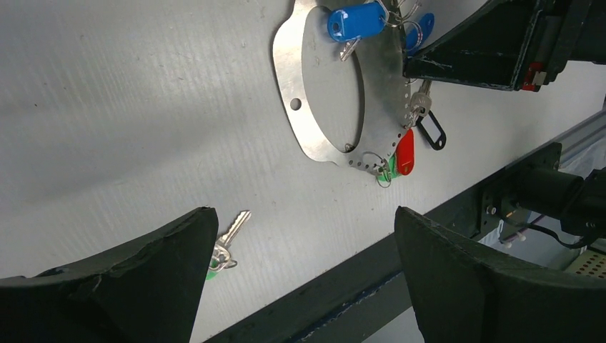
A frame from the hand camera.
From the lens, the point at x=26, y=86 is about 16 cm away.
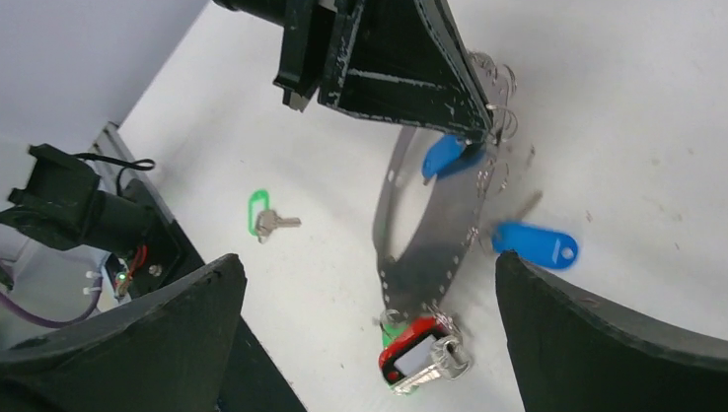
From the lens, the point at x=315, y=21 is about 17 cm away.
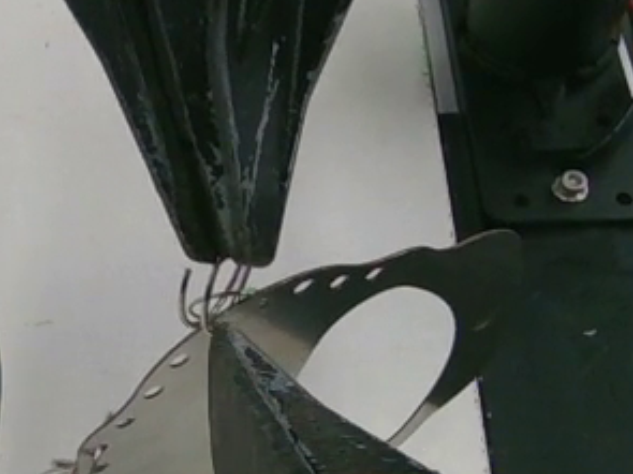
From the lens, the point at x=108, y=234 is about 39 cm away.
